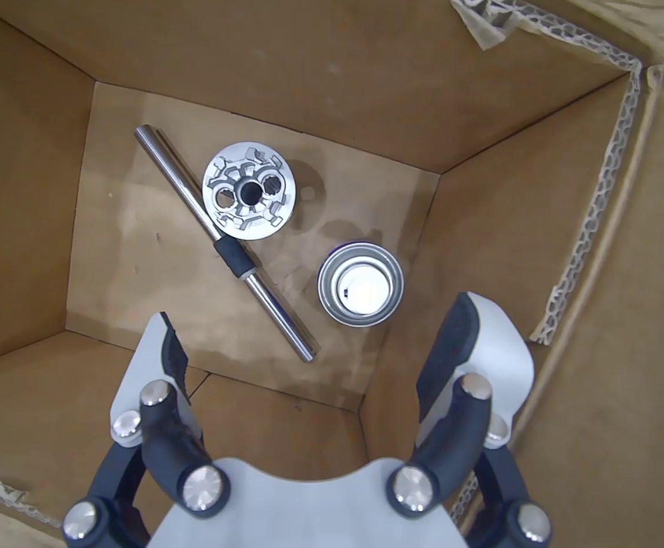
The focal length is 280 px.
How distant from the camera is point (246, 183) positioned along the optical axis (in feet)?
0.563

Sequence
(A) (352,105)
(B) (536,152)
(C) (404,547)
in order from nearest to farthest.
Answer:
1. (C) (404,547)
2. (B) (536,152)
3. (A) (352,105)

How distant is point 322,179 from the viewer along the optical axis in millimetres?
226

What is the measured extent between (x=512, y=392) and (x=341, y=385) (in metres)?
0.193

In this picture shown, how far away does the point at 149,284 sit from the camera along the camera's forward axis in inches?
9.17

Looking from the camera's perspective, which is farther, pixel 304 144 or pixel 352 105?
pixel 304 144

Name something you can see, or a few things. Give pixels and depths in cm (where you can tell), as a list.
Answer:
- upright can (360, 290)
- steel rod (221, 241): 21.2 cm
- toothed disc (248, 191): 17.3 cm

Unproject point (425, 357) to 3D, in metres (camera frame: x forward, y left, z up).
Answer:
(0.170, -0.055, -0.052)

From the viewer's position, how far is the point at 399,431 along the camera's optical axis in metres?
0.172

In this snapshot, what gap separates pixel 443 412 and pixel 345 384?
18.9 centimetres

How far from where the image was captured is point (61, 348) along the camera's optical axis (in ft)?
0.710

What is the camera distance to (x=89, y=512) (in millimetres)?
57

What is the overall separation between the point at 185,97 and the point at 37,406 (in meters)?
0.232

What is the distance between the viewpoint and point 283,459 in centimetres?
18.5

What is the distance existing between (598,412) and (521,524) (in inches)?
1.68

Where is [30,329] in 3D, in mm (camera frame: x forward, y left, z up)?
(205, 241, -44)

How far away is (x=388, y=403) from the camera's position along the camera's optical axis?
20.0 cm

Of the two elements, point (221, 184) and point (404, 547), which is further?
point (221, 184)
